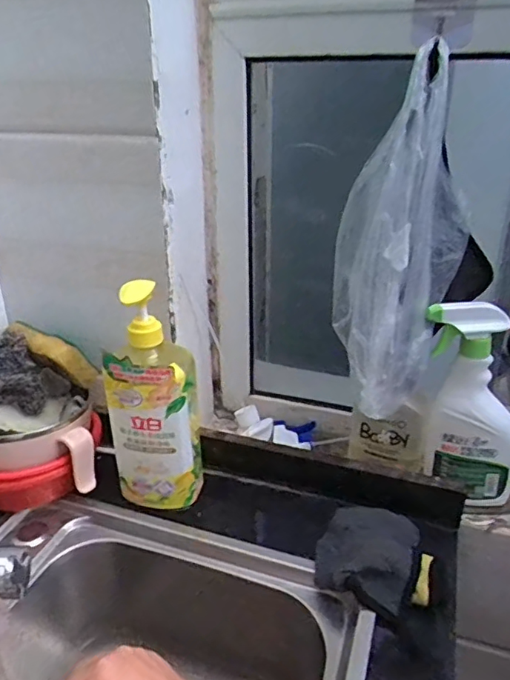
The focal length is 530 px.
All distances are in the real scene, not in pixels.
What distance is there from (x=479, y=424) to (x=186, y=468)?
0.333 m

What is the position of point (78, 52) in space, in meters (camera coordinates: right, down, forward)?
(-0.174, -0.285, 0.528)

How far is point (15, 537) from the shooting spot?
585 millimetres

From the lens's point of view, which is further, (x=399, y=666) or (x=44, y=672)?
(x=44, y=672)

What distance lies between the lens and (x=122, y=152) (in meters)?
0.562

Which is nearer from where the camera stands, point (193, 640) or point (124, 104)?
point (124, 104)

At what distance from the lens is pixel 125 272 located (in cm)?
61.4

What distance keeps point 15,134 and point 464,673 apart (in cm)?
86.8

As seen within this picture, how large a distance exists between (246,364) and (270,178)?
0.657 meters

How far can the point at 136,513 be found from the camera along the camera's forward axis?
0.617 metres

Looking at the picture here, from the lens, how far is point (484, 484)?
2.013 ft

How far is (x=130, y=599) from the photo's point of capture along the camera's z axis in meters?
0.609

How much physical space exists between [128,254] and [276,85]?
2.218 ft

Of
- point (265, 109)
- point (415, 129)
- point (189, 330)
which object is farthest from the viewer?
point (265, 109)

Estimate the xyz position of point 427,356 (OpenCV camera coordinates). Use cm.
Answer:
(18.2, 1.8, 56.3)

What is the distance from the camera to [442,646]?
1.580 ft

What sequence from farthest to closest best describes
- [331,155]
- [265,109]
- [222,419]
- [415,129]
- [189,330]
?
[265,109]
[331,155]
[222,419]
[189,330]
[415,129]

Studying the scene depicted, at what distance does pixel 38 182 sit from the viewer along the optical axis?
601 millimetres

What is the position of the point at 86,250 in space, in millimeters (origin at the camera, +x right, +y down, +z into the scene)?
(-197, -105, 622)

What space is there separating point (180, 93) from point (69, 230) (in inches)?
7.79

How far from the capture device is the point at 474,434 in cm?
59.5

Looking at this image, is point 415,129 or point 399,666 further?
point 415,129

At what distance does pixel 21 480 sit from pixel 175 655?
268mm
